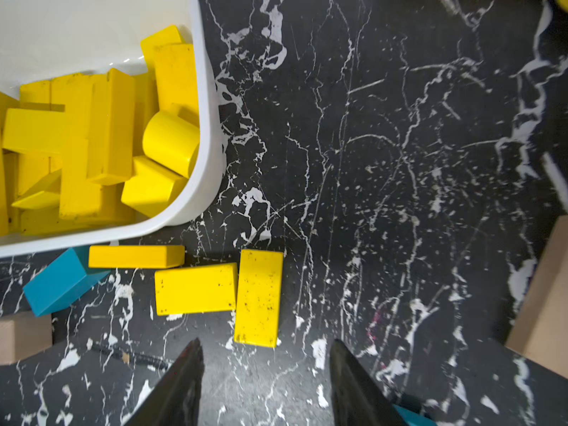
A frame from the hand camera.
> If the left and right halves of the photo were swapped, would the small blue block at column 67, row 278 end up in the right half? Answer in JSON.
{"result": "yes"}
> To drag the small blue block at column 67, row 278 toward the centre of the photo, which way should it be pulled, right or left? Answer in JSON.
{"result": "right"}
